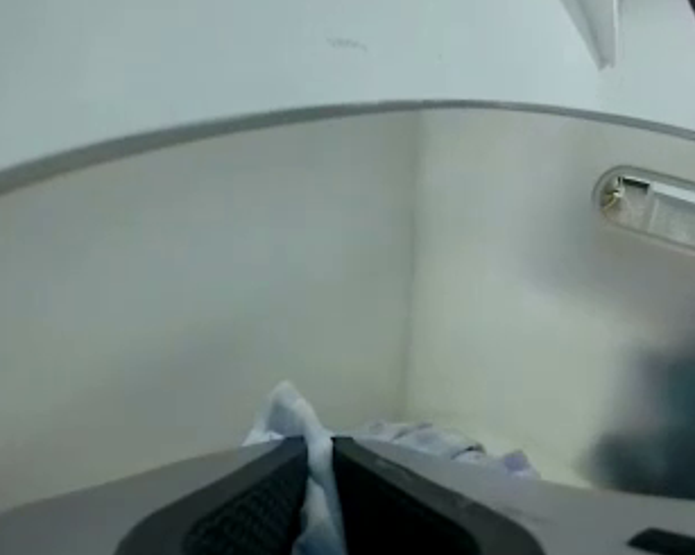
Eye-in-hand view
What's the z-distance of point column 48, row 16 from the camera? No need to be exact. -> 98 millimetres.
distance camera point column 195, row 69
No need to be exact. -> The camera is 167 millimetres from point column 195, row 69.
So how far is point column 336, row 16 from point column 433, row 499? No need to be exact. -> About 304 millimetres.
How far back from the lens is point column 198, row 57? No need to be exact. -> Depth: 165 millimetres.
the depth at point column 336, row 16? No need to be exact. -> Point column 336, row 16 sits about 232 millimetres away.
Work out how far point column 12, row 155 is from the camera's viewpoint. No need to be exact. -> 109 millimetres, roughly.
